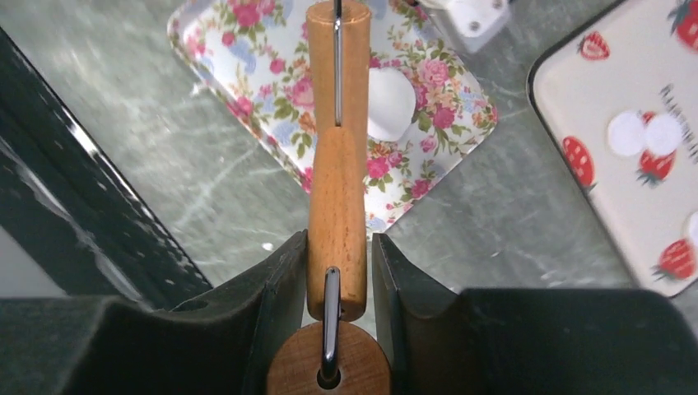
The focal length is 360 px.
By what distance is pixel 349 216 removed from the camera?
0.452ft

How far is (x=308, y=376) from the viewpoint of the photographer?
0.09 metres

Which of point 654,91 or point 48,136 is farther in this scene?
point 654,91

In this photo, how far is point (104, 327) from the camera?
0.04 meters

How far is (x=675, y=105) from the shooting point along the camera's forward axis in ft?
1.41

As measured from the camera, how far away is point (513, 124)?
41.0 centimetres

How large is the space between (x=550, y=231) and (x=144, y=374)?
0.47 m

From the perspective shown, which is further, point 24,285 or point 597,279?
point 597,279

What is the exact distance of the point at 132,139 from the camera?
0.36 m

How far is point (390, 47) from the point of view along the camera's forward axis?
14.90 inches

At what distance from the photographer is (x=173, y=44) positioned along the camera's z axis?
1.155ft

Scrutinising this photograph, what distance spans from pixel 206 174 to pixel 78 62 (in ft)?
0.52

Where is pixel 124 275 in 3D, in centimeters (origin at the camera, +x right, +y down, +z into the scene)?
(-24.1, 8.3, 37.0)

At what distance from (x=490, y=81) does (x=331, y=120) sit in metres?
0.28

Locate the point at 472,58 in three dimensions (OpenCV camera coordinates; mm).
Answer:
(130, -153, 395)

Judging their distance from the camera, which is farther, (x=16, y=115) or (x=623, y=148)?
(x=623, y=148)

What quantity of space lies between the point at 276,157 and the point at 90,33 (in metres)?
0.21

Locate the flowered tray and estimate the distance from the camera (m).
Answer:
(239, 42), 0.358 m

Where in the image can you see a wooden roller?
(336, 164)
